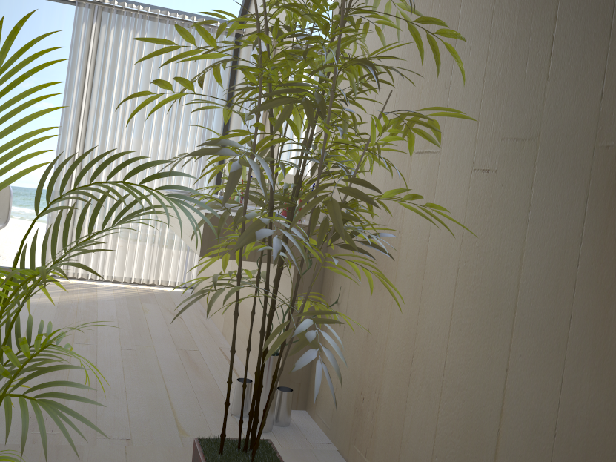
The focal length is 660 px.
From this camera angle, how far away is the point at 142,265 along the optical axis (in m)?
4.96

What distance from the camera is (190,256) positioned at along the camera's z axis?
16.8 feet

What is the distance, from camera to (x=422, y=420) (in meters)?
1.90

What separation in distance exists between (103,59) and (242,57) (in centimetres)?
104

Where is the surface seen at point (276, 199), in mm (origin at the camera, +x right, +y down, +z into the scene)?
(-75, -77, 1575)

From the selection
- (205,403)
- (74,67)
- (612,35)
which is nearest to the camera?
(612,35)

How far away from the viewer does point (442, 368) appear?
1.82m

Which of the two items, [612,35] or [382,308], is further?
[382,308]

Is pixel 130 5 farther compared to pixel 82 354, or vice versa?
pixel 130 5

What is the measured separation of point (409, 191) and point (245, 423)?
1.13 m

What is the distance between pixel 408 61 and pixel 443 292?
83 centimetres

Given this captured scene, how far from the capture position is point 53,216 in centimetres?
474

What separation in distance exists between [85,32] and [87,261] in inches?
66.8

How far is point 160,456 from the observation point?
2.16 metres

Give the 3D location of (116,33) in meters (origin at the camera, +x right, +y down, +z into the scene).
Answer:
(-1.43, -1.47, 4.76)

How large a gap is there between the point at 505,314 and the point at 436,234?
1.30 feet

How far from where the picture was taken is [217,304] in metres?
4.14

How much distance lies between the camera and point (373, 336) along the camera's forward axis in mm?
2253

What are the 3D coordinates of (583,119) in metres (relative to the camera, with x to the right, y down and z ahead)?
(0.58, -0.23, 1.39)

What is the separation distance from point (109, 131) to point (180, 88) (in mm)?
633

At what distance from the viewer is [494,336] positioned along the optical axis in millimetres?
1618

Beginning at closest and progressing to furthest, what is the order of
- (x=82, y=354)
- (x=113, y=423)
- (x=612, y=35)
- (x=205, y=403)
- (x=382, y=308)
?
(x=612, y=35), (x=382, y=308), (x=113, y=423), (x=205, y=403), (x=82, y=354)

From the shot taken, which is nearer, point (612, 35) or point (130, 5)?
point (612, 35)
